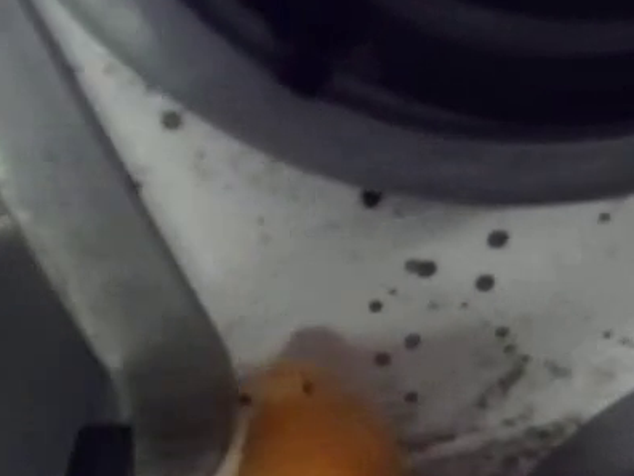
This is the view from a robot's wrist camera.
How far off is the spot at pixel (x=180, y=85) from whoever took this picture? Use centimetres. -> 13.4 cm
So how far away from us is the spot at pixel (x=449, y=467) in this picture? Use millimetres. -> 177 mm
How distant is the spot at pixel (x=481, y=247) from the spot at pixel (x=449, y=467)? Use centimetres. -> 3.9 cm
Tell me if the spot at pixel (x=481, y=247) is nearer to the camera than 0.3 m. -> Yep
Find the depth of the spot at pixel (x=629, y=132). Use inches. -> 5.5 in
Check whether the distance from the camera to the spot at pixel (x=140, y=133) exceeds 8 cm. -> Yep
